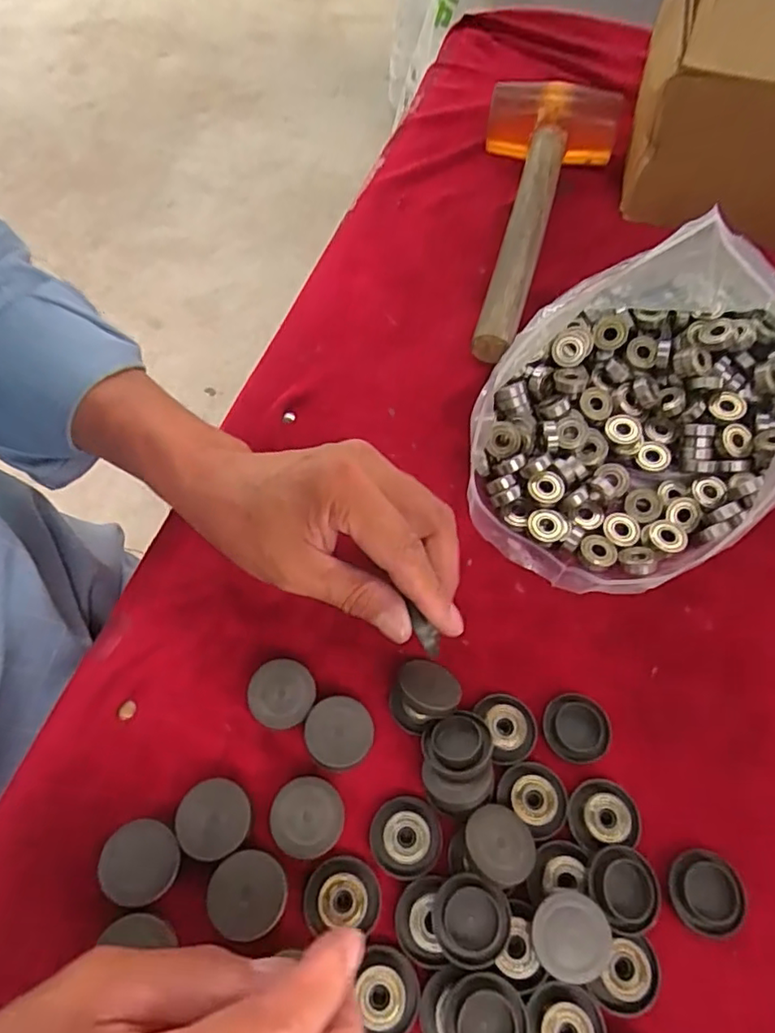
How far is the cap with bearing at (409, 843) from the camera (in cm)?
27.9
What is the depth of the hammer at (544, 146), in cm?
46.6
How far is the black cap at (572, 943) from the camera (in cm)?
25.5
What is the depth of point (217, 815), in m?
0.269
